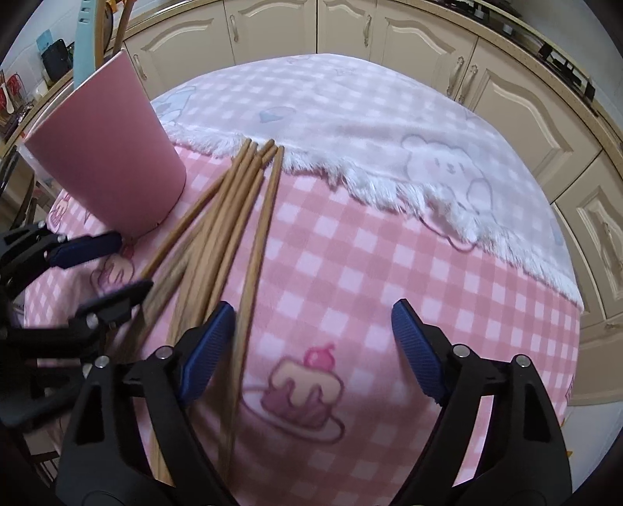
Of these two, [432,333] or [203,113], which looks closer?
[432,333]

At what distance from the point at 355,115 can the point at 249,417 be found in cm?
22.5

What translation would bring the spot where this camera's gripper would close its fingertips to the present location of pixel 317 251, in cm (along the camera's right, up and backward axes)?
(0.1, 3.0, -0.4)

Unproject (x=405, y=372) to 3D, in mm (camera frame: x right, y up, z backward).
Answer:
(47, -69, -104)

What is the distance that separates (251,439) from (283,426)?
0.065ft

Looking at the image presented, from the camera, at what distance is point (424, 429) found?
0.088 m

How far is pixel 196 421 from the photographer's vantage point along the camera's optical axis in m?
0.090

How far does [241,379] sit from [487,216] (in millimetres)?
185

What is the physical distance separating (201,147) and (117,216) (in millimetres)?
87

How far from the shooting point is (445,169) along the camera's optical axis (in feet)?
0.504

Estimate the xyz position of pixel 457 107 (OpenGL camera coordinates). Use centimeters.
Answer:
(15.6, 14.4, -19.8)

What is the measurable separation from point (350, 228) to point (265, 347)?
0.266 feet

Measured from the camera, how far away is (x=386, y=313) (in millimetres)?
118

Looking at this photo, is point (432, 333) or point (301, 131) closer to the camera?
point (432, 333)

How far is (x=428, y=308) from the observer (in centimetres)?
11.8

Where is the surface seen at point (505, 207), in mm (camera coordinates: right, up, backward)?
(150, 25, -144)

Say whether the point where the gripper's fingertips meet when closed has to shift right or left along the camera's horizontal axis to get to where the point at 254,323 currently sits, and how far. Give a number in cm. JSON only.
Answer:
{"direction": "left", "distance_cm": 3.2}

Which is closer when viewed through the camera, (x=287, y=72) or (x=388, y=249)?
(x=388, y=249)

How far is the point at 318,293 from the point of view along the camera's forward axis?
0.405 feet

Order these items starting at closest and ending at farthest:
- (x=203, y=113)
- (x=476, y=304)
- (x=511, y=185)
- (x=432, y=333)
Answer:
(x=432, y=333) < (x=476, y=304) < (x=511, y=185) < (x=203, y=113)

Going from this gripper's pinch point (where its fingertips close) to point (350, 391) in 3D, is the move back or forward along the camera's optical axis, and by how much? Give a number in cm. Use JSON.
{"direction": "back", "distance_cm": 2.8}

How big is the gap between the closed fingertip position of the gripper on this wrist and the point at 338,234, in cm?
4.3

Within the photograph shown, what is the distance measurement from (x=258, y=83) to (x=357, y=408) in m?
0.287

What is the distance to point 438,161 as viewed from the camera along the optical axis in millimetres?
158

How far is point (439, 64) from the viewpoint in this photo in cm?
49.6

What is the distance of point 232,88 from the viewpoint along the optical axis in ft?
0.692

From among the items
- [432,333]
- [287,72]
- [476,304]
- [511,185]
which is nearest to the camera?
[432,333]
